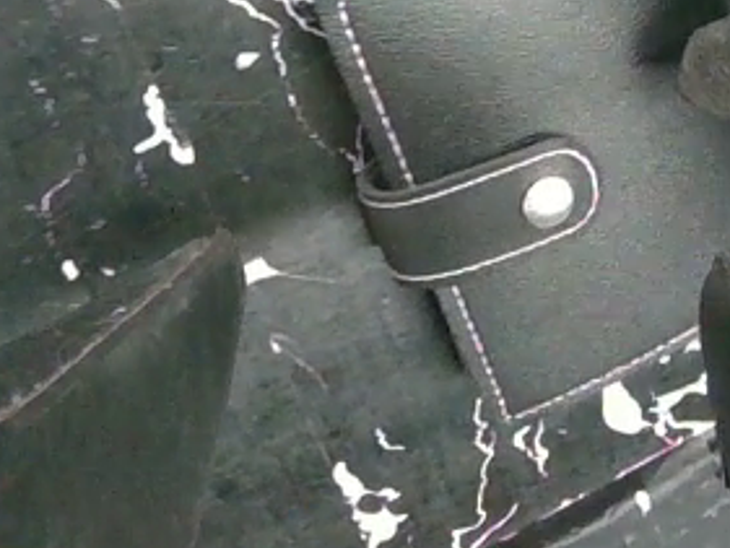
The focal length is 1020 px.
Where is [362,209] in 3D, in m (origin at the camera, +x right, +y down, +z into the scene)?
(0.000, -0.012, 0.193)

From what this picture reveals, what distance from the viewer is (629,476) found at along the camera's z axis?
0.864ft

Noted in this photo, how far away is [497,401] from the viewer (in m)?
0.21

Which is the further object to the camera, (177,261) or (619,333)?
(619,333)

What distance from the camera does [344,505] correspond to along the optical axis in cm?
23.8

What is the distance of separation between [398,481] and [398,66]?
0.10m

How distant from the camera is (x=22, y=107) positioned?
0.18 meters

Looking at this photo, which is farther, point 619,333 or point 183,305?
point 619,333

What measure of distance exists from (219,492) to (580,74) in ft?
0.38

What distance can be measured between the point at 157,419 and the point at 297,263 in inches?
3.54

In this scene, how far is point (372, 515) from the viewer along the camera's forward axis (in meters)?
0.24

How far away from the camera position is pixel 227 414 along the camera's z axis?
0.22 meters

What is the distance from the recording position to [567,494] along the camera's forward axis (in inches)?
10.11

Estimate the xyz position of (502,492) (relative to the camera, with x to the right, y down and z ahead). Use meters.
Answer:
(0.034, 0.052, 0.250)

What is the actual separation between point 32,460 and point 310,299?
12.4 cm

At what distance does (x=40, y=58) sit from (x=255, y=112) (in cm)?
3.8

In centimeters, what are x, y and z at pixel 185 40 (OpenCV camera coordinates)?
(-3.1, -4.1, 18.0)

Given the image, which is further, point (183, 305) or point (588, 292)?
point (588, 292)

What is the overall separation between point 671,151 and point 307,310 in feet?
0.26

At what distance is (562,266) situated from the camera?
0.653 ft

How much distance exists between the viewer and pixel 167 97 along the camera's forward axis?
0.18 m

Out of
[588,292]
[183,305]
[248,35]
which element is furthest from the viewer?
[588,292]

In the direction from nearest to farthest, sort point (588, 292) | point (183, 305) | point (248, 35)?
point (183, 305), point (248, 35), point (588, 292)
